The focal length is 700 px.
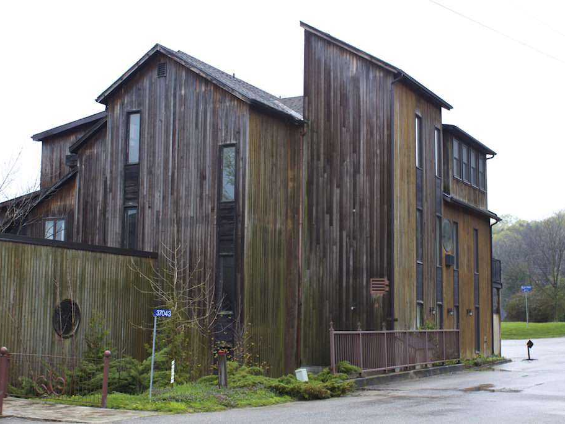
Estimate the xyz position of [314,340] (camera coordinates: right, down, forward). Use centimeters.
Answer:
(109, 433, 2360)

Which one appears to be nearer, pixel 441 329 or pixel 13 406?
pixel 13 406

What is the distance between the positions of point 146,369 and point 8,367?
186 inches

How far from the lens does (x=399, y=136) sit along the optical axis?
24841mm

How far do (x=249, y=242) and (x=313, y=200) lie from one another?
415 centimetres

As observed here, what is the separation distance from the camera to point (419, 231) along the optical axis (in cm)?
2672

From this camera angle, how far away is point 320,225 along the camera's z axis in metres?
24.6

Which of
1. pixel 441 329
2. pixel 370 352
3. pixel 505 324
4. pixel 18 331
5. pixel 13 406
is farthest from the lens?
pixel 505 324

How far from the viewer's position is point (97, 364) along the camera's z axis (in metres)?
17.5

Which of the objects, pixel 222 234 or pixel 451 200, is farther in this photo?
pixel 451 200

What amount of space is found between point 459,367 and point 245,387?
12804mm

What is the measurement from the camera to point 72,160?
2830 cm

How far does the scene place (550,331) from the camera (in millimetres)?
55942

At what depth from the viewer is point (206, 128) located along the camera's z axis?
22680mm

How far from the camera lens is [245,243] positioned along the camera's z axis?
69.9 ft

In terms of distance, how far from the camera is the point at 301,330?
76.2 ft

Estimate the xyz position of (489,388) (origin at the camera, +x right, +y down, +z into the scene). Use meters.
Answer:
(5.52, 4.72, 18.69)

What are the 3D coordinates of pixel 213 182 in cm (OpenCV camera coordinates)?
(-221, -93, 2223)

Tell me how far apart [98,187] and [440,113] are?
1417 cm

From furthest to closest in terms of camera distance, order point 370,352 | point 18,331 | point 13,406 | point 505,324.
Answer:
point 505,324
point 370,352
point 18,331
point 13,406

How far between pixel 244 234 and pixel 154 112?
5.78 meters

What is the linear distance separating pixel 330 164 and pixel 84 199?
29.1 feet

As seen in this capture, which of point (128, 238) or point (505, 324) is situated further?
point (505, 324)
